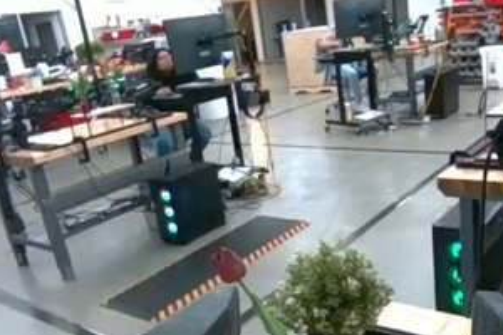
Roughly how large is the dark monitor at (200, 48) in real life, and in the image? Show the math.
Actual span ~ 40.9 cm
Opposite edges: (193, 17), (205, 68)
Span in pixels = sqrt((205 - 193)**2 + (68 - 17)**2) = 52 px
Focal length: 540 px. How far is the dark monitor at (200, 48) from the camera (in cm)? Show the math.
Distance = focal length * actual span / span in pixels = 540 * 40.9 / 52 = 424.7 cm
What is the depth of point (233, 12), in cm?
572.5
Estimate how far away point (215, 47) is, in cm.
457.6
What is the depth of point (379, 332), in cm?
97.8
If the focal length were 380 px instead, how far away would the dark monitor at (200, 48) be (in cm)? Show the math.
Distance = focal length * actual span / span in pixels = 380 * 40.9 / 52 = 298.9 cm
